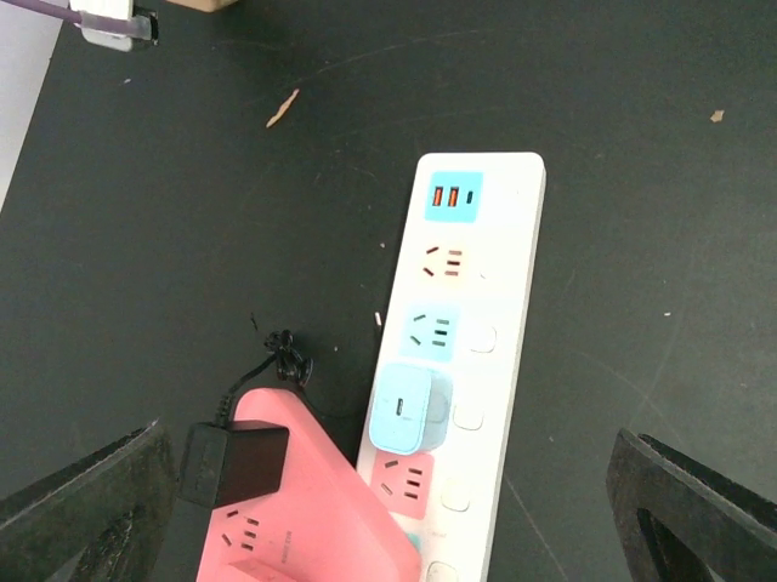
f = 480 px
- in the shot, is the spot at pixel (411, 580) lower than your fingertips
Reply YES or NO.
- YES
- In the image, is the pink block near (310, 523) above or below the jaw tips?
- below
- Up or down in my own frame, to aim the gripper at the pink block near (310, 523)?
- down
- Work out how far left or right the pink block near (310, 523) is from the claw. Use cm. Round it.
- 4 cm left
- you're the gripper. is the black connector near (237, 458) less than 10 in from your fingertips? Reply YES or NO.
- YES
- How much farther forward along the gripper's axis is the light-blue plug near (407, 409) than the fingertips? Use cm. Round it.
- 11 cm
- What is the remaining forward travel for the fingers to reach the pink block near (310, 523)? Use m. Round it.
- 0.09 m
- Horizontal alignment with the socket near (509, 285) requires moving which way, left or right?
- right
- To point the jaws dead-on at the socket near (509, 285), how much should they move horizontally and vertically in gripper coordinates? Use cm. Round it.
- 6 cm right; 4 cm down
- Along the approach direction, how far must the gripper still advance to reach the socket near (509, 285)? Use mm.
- 170 mm
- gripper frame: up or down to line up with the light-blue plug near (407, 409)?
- down
